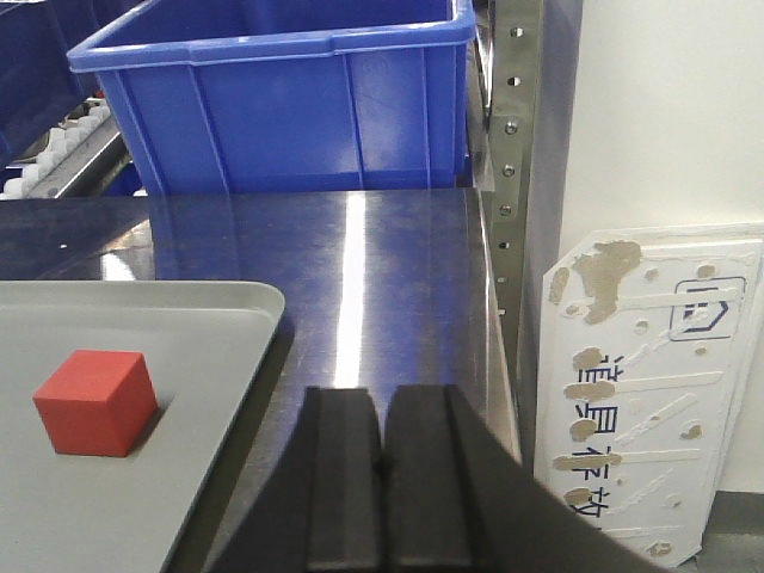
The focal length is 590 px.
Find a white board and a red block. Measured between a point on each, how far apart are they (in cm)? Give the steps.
White board: at (651, 381), depth ~ 88.2 cm
Red block: at (94, 404), depth ~ 26.2 cm
Difference across the image ~ 53.3 cm
Depth difference = 88.2 - 26.2 = 62.0 cm
Distance = sqrt(difference across the image**2 + depth difference**2) = sqrt(53.3**2 + 62.0**2) = 81.8 cm
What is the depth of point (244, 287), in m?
0.385
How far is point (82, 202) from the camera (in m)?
0.582
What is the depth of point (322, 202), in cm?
53.3
